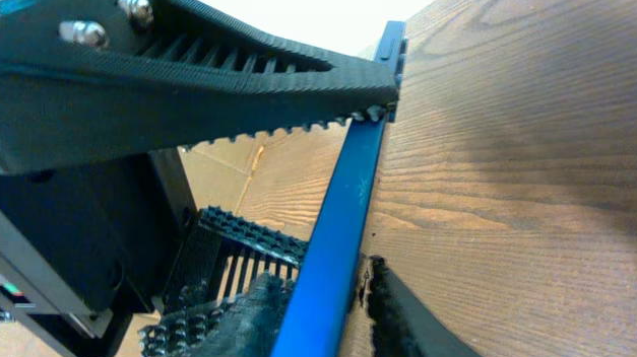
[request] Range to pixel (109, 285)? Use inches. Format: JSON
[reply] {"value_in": 3.4}
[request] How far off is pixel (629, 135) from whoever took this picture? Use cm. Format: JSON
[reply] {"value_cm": 20.6}
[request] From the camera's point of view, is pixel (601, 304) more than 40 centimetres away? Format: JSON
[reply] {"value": false}
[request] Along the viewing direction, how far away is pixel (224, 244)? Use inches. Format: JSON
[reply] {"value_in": 5.4}
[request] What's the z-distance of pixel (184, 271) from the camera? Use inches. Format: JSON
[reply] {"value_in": 4.9}
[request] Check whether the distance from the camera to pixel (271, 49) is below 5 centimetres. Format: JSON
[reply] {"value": false}
